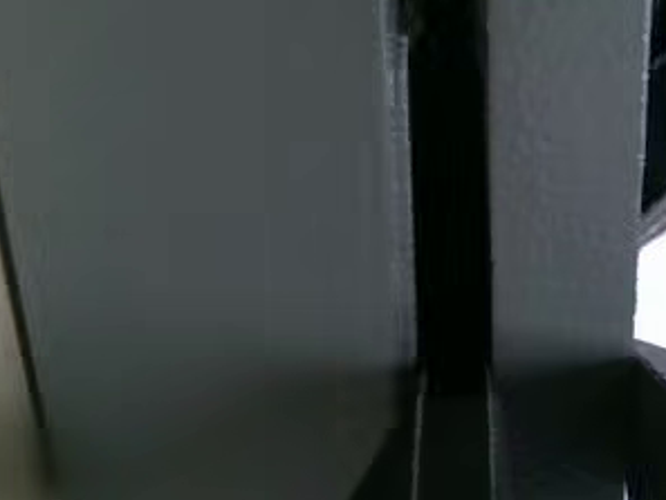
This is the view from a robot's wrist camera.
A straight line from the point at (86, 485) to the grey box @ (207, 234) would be 33 millimetres long.
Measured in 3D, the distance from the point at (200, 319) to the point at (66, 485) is 26 millimetres.
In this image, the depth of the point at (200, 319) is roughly 90 millimetres.
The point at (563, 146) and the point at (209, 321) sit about 39 millimetres from each other.
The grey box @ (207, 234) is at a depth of 88 millimetres.
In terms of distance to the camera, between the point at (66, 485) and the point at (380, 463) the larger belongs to the point at (66, 485).
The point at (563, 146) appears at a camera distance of 84 millimetres.
